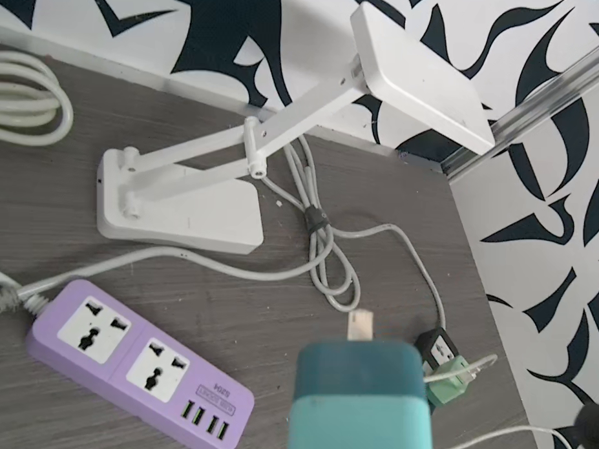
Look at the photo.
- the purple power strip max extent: 6.2 inches.
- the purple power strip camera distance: 11.5 inches.
